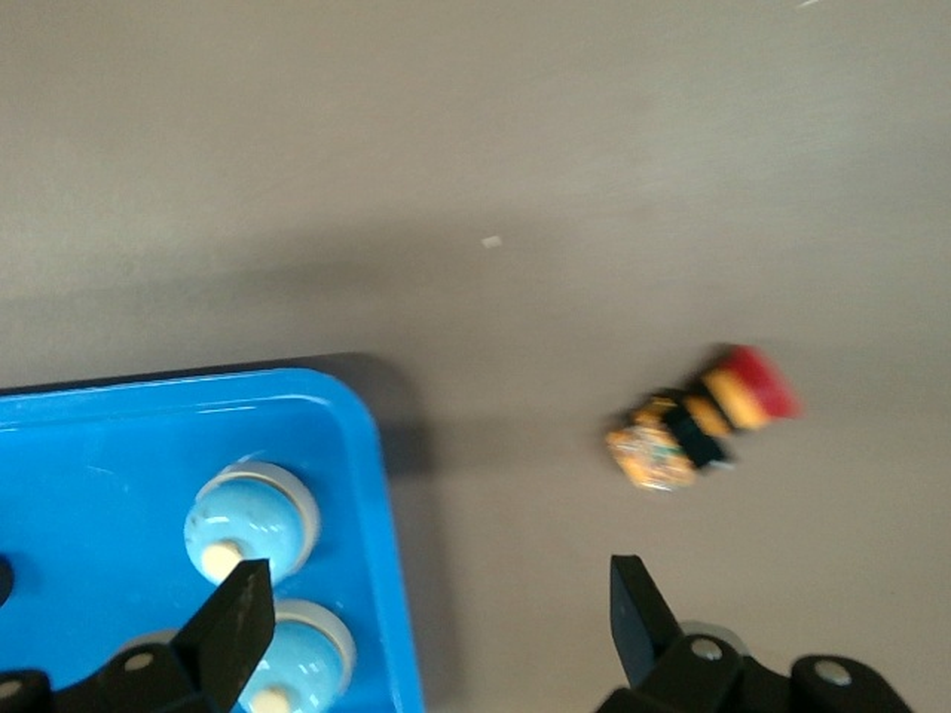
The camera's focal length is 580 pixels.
jaw tips to the blue board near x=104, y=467 forward along the gripper's pointing direction - 14.6 centimeters
gripper lateral delta to the blue board - left by 19.0 centimeters
